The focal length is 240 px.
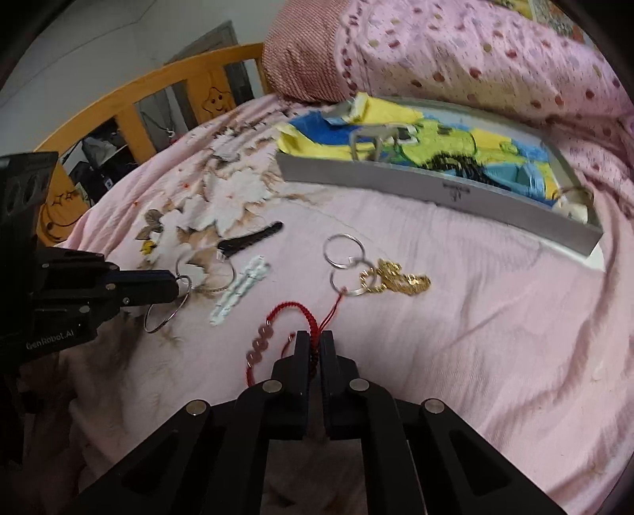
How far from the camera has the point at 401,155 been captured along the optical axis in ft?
0.813

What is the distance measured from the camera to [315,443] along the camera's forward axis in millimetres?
96

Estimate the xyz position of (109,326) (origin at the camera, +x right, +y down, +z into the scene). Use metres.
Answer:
(-0.182, 0.046, 0.159)

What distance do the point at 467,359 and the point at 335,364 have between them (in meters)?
0.074

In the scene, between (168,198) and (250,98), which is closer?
(168,198)

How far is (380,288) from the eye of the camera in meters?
0.146

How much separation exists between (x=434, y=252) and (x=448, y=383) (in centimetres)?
8.9

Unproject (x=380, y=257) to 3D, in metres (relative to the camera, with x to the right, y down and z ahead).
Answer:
(0.046, -0.012, 0.161)

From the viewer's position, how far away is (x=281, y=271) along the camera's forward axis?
0.169 meters

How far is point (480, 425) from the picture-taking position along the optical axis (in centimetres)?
8.0

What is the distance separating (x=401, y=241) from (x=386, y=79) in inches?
13.02

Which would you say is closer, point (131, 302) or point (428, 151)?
point (131, 302)

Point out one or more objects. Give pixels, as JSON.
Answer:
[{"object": "red cord bracelet", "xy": [291, 311]}, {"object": "wooden bed rail", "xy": [156, 87]}, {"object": "gold chain", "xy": [400, 279]}]

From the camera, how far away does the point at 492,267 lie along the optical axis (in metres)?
0.134

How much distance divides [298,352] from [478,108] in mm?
429

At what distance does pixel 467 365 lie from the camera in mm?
103

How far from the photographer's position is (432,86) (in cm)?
26.1

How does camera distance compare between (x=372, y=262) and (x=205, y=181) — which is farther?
(x=205, y=181)
